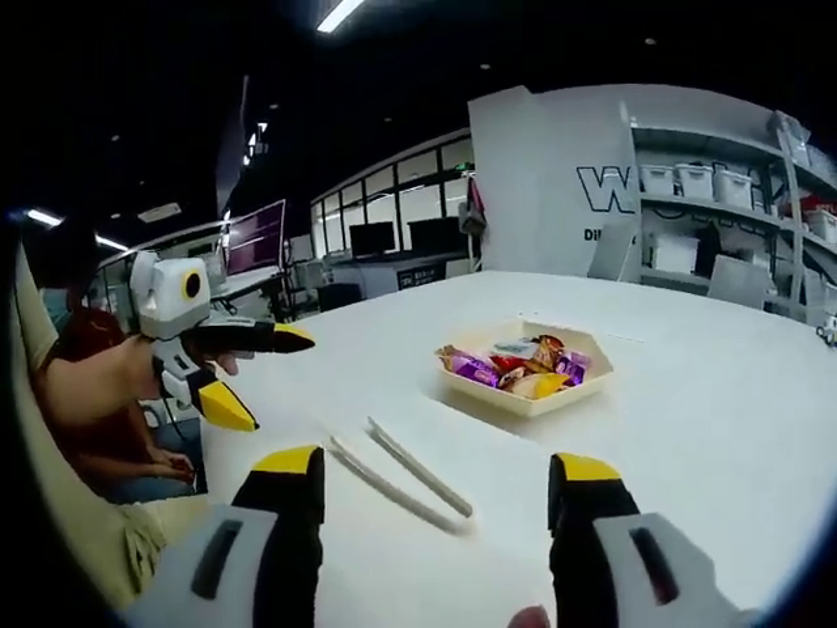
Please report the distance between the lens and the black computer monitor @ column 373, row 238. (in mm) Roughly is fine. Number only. 2997
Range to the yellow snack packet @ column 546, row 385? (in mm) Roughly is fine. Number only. 244
